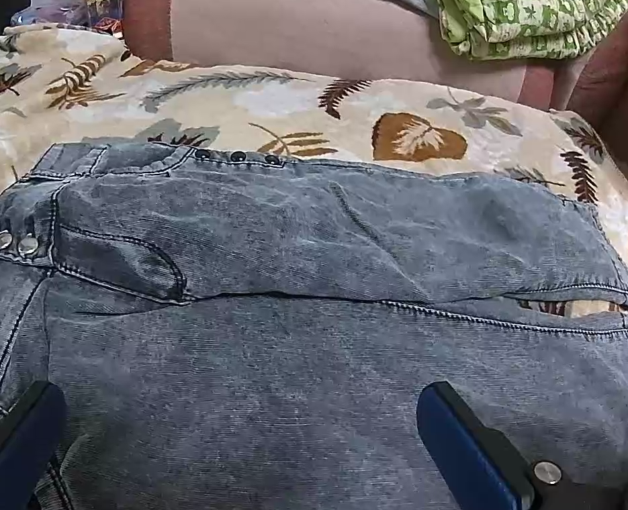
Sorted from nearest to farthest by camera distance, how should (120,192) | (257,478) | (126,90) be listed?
(257,478) < (120,192) < (126,90)

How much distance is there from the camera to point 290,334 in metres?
0.26

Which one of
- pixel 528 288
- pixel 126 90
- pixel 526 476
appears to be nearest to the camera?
pixel 526 476

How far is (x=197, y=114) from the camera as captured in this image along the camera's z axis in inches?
17.53

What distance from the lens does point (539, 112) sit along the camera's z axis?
25.90 inches

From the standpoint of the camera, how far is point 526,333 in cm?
29.5

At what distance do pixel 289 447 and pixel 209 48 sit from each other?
23.84 inches

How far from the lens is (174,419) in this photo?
0.20m

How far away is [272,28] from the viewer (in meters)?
0.58

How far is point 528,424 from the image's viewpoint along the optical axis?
240mm

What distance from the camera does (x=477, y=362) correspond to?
271 mm

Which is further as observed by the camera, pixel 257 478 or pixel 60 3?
pixel 60 3

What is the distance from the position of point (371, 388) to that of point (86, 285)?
0.631ft

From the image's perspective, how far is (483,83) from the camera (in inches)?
25.82

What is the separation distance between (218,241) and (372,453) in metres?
0.16

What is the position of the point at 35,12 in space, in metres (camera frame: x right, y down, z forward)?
(-0.475, -0.452, 0.520)

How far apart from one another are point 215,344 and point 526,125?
61.6 cm

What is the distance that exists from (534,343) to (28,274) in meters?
0.37

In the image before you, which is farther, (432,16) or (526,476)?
(432,16)

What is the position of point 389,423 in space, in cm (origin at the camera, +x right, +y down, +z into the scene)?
(4.7, 9.6, 22.2)

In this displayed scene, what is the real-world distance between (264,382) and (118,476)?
0.319 ft

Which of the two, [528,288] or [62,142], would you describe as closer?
[528,288]

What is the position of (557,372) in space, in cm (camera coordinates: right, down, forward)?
(19.7, 8.8, 27.7)
